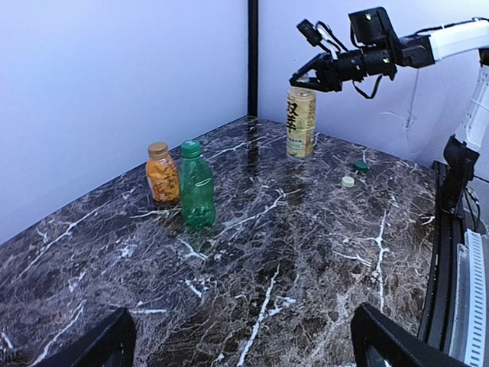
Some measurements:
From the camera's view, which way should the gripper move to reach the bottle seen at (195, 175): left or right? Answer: left
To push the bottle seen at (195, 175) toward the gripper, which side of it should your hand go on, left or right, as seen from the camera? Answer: left
